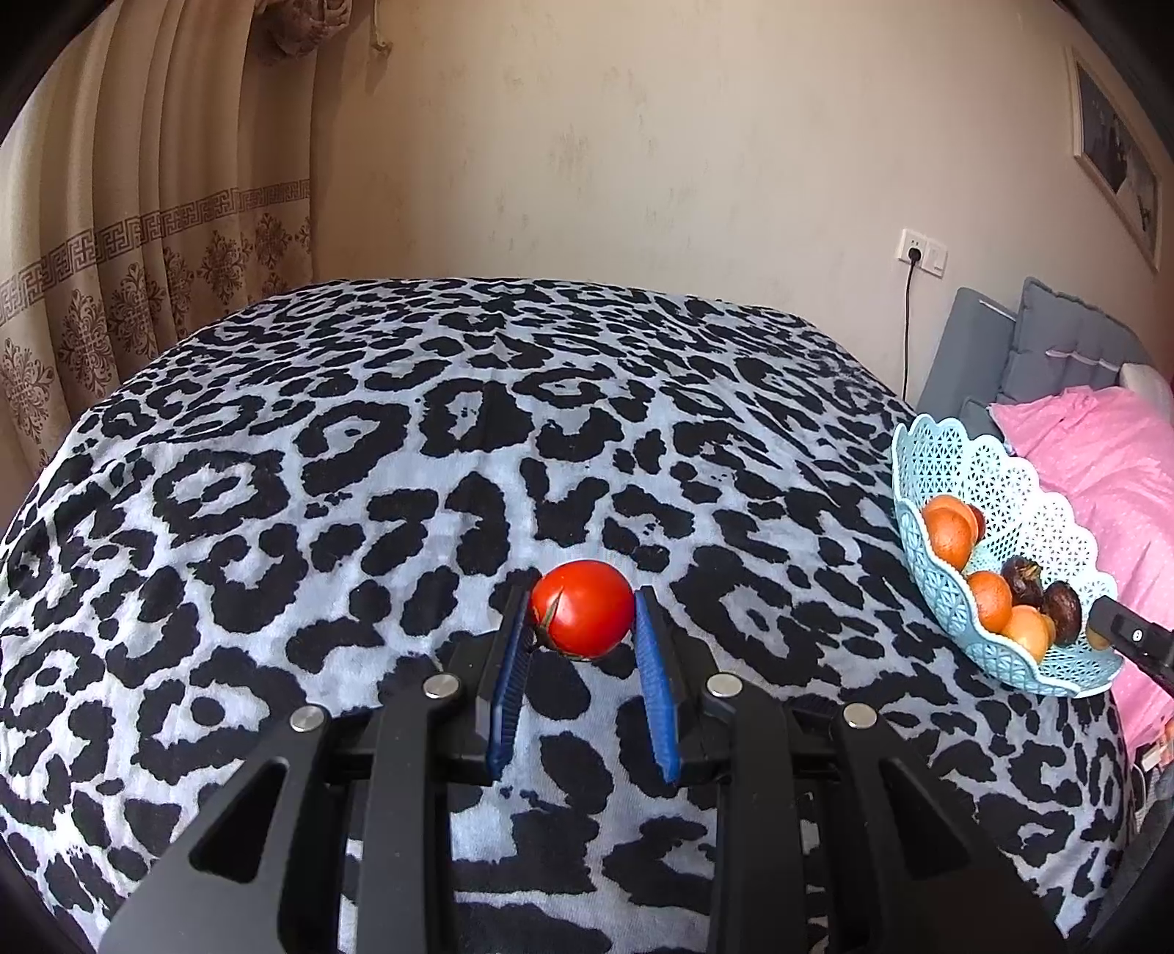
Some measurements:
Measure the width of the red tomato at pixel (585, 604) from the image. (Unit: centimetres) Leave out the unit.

2.6

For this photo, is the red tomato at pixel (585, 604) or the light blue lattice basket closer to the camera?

red tomato

